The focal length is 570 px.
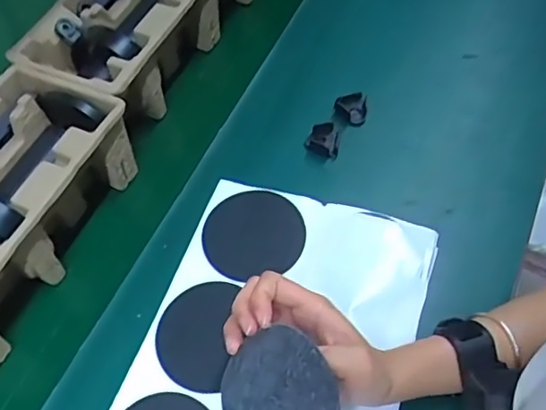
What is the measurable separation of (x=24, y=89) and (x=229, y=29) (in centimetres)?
29.1

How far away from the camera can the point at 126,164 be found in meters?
0.612

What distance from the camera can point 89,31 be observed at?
643 millimetres

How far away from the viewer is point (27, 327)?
0.583m

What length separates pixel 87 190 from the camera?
60.9cm

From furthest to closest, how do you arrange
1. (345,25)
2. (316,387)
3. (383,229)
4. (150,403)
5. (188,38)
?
(345,25) > (188,38) > (383,229) > (150,403) > (316,387)

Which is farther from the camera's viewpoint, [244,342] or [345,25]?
[345,25]

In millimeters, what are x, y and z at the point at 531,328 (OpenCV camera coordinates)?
(209, 100, 460)

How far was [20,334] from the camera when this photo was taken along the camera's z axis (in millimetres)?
580

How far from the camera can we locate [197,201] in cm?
63.3

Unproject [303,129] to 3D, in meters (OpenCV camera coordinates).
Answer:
(0.050, -0.122, 0.918)

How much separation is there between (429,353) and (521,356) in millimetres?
86

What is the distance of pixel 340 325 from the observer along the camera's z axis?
15.47 inches

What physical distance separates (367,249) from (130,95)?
31.2cm

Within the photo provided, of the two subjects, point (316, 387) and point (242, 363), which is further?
point (242, 363)

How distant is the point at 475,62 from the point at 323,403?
53.1cm

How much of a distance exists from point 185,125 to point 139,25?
0.465 feet

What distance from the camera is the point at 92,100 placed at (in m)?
0.569

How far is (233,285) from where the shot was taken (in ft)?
1.629

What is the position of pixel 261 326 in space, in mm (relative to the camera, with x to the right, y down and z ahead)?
(-8, 83, 387)

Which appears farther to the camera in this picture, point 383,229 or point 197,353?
point 383,229

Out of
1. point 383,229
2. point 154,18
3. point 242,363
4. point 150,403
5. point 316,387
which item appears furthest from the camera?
point 154,18

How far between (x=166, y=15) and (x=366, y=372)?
45.5 centimetres
